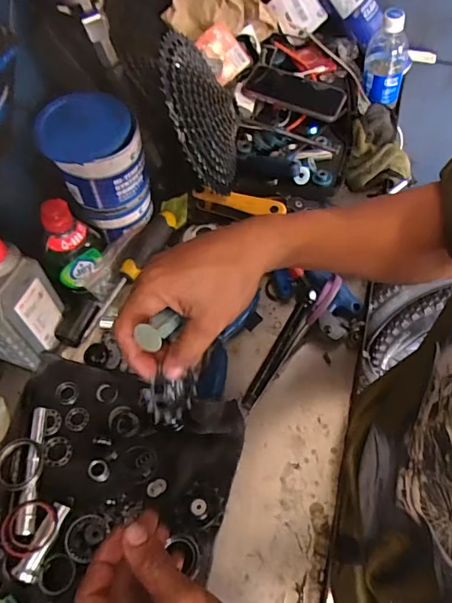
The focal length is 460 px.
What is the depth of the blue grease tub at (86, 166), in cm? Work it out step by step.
Endpoints: (61, 95), (146, 221)
True size ~ 18.2 cm
Size in the image = sqrt((146 - 61)**2 + (221 - 95)**2) = 152 px
Depth = focal length * true size / size in the image = 460 * 18.2 / 152 = 55.1 cm
